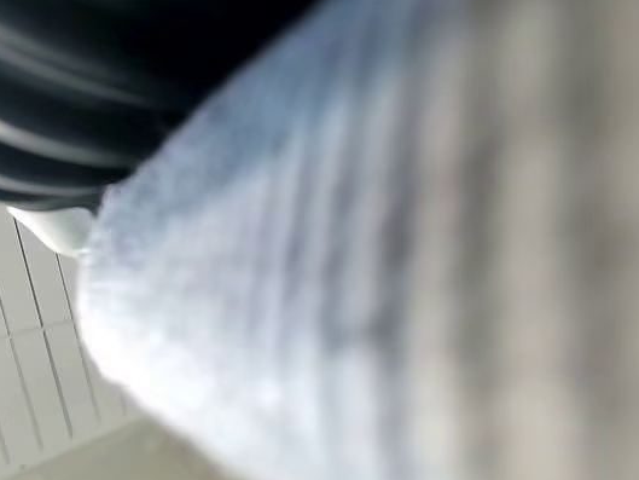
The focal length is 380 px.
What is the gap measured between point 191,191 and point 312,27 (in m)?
0.031

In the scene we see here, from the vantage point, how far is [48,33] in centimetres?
4.9

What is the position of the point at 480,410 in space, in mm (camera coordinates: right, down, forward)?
(17, 19, 42)

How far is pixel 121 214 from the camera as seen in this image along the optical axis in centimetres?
7.5

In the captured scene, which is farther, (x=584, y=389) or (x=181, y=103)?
(x=181, y=103)

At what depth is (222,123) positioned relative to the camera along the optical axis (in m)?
0.061

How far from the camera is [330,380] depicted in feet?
0.167

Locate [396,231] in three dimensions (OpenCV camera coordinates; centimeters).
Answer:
(0.9, -0.1, 4.7)

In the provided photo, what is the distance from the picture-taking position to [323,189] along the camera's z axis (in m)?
0.053

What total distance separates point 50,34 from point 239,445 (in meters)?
0.068

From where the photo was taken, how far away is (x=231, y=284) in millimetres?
60

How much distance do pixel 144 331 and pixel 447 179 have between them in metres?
0.063

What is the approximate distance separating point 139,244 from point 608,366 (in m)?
0.072

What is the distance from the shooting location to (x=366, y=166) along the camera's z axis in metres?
0.050

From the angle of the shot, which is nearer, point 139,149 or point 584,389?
point 584,389

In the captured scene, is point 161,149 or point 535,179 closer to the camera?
point 535,179

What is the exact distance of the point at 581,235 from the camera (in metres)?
0.039

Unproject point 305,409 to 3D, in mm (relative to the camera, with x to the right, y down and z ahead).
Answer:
(-2, 24, 53)

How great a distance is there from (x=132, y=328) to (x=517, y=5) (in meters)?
0.080

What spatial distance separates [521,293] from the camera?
0.040m
